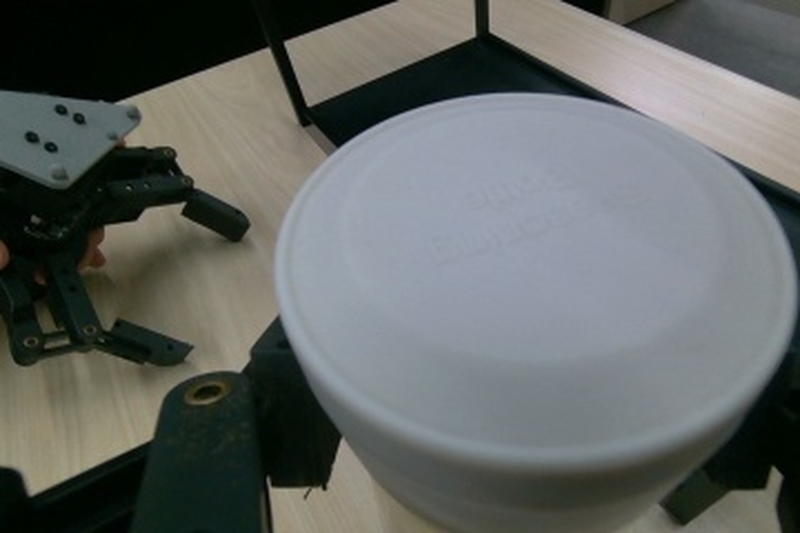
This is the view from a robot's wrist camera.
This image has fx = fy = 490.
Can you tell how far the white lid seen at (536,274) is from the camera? 2.7 in
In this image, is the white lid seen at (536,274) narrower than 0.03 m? No
